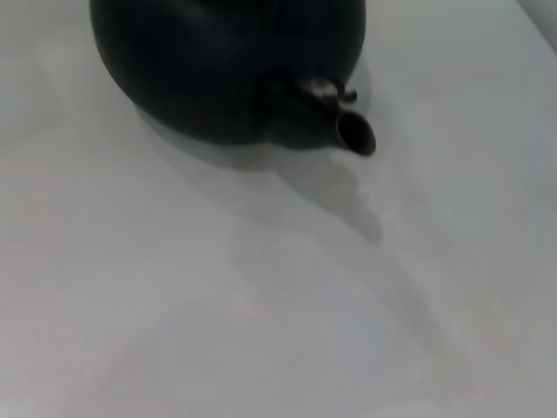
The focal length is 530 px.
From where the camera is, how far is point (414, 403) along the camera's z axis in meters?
0.228

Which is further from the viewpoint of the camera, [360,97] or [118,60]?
[360,97]

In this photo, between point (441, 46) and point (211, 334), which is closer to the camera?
point (211, 334)

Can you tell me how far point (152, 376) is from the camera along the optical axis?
0.213 meters

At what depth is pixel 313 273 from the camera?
24.6 centimetres

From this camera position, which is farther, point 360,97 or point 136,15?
point 360,97

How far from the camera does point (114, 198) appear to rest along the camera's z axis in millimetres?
244

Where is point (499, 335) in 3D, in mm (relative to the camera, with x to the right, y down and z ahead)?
(101, 59, 250)

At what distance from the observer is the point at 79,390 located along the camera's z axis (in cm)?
20.6

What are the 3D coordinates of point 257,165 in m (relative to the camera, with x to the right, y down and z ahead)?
(-0.014, -0.023, 0.266)

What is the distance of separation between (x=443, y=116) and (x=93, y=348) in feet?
0.724

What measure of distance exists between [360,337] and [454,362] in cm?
4.4

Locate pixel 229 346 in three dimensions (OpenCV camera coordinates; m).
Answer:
(-0.023, 0.058, 0.224)

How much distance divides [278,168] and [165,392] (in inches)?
4.64

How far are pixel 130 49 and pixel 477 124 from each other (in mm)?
198

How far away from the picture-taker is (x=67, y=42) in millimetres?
277

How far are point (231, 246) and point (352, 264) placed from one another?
0.191ft

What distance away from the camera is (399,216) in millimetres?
269

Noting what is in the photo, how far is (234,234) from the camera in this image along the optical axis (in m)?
0.247

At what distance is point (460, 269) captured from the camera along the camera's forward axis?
0.262 m

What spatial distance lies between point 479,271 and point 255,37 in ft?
0.516
